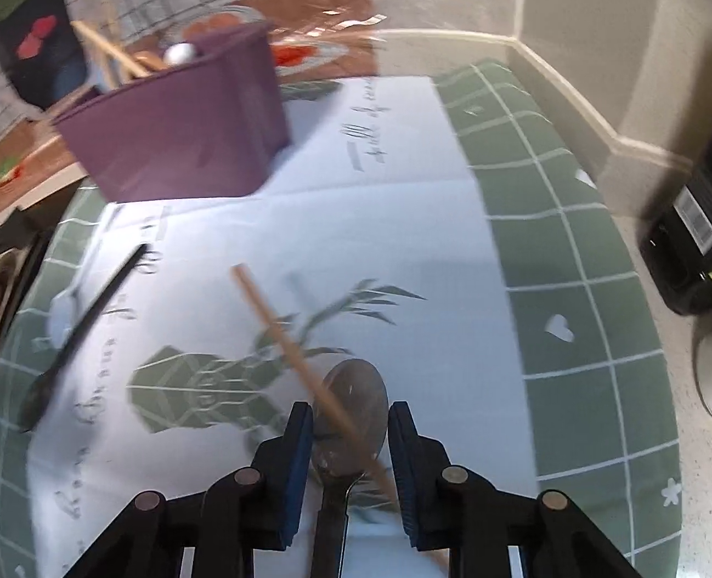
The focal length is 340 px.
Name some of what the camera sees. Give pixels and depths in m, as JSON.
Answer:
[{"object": "wooden chopstick", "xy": [292, 346], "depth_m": 0.157}, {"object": "metal spoon", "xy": [352, 412], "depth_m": 0.124}]

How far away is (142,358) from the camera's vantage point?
16.2 cm

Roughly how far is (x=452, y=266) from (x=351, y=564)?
0.149 metres

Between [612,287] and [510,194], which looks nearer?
[612,287]

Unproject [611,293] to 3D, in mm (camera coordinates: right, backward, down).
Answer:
(137, -143, -2)

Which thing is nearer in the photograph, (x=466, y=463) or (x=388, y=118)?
(x=466, y=463)

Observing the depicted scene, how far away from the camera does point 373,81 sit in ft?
0.966

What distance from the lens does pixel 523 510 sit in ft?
0.201

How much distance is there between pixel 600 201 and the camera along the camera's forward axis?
16.6 cm

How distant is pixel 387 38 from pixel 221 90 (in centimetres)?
20.7

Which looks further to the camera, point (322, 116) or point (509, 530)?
point (322, 116)

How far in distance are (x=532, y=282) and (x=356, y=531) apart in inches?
5.72

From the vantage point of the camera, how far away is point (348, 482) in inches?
4.51

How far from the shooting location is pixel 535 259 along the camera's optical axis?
16.6 centimetres

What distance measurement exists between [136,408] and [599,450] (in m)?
0.232

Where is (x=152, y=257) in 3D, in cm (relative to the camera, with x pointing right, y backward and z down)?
(-13.9, -20.2, -2.5)

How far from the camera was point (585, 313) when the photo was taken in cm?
14.4

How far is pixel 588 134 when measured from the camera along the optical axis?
0.561ft
